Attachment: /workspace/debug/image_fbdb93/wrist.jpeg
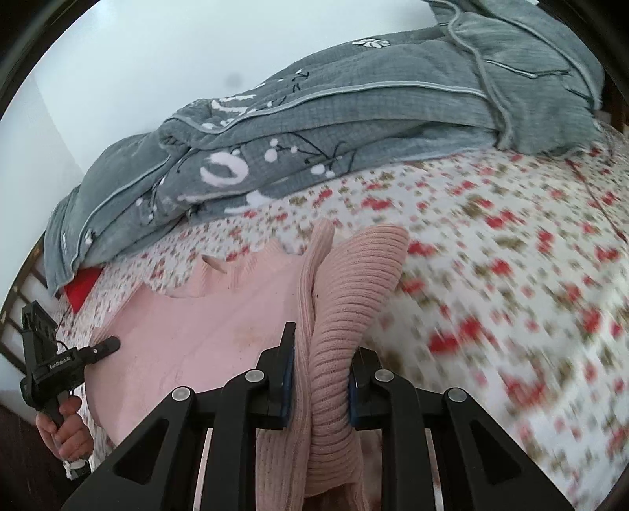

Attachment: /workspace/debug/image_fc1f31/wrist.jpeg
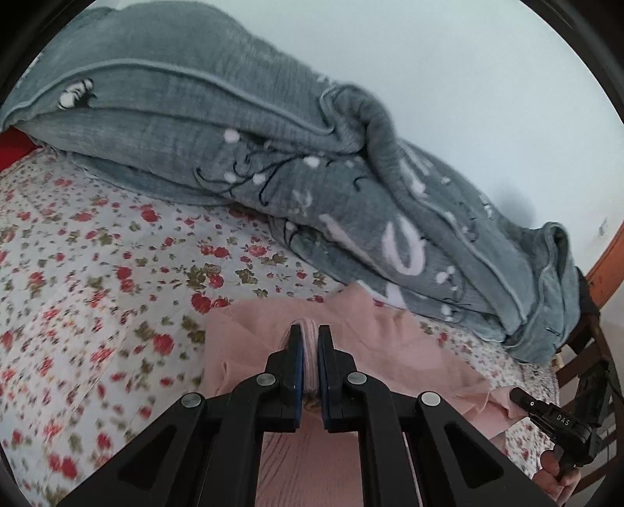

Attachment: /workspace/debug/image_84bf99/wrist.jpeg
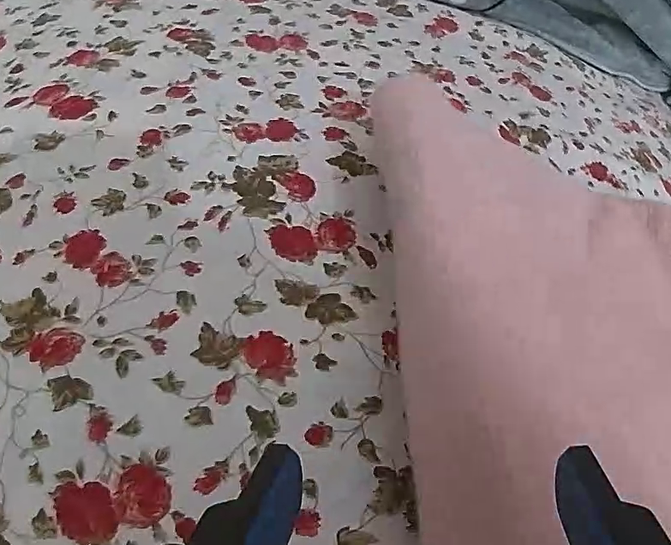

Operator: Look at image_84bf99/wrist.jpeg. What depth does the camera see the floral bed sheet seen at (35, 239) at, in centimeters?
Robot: Measured from the camera, the floral bed sheet seen at (35, 239) is 19.9 cm away.
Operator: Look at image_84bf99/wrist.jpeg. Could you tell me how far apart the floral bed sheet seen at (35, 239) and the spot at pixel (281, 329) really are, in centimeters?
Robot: A string stretched from the floral bed sheet seen at (35, 239) to the spot at pixel (281, 329) would measure 11.4 cm.
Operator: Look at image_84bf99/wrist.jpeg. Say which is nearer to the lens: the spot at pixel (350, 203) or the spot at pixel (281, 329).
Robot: Looking at the spot at pixel (350, 203) and the spot at pixel (281, 329), what sits nearer the lens is the spot at pixel (281, 329).
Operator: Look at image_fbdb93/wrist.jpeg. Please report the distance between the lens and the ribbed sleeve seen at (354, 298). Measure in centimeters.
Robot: Seen from the camera, the ribbed sleeve seen at (354, 298) lies at a depth of 10.8 cm.
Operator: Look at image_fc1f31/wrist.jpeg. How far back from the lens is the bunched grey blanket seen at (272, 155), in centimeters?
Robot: Seen from the camera, the bunched grey blanket seen at (272, 155) lies at a depth of 25.4 cm.
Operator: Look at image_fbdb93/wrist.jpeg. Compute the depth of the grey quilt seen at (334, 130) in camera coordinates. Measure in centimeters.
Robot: The range from the camera to the grey quilt seen at (334, 130) is 31.1 cm.
